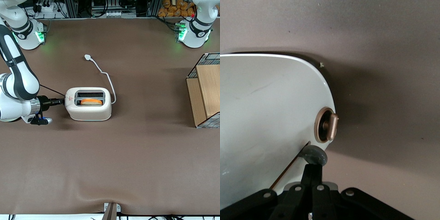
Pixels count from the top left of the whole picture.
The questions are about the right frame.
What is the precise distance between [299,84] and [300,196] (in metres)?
0.10

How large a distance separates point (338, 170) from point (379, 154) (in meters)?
0.10

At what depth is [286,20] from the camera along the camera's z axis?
196 millimetres

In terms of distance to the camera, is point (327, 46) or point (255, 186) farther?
point (327, 46)

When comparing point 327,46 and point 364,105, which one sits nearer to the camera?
point 327,46

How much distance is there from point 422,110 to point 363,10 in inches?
4.40

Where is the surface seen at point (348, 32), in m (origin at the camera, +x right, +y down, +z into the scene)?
(0.018, -0.075, 0.172)

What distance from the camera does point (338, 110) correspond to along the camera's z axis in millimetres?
233

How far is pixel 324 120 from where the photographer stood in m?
0.19

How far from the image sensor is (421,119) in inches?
7.33

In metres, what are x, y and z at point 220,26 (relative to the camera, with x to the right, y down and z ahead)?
(-0.158, -0.120, 0.250)

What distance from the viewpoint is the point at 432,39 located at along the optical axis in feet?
0.47

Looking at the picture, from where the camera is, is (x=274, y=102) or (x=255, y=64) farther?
(x=255, y=64)

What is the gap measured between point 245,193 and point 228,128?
1.79 inches

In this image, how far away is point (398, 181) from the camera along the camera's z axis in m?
0.25

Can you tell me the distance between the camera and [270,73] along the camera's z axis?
0.17 m

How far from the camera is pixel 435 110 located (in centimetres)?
17.4
